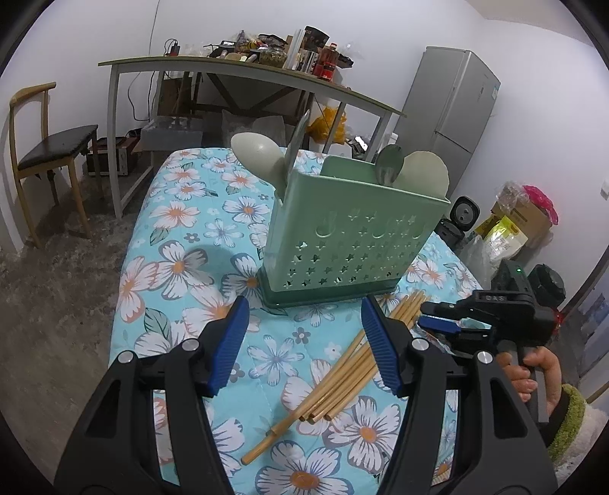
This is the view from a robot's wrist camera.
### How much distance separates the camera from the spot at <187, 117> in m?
approximately 0.995 metres

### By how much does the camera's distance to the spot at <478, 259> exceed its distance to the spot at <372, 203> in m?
approximately 0.938 metres

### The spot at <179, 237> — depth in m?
approximately 0.242 metres

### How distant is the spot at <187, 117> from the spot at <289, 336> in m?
approximately 1.246 metres

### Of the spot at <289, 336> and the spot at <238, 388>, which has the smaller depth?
the spot at <238, 388>

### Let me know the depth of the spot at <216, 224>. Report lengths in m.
approximately 0.287 metres

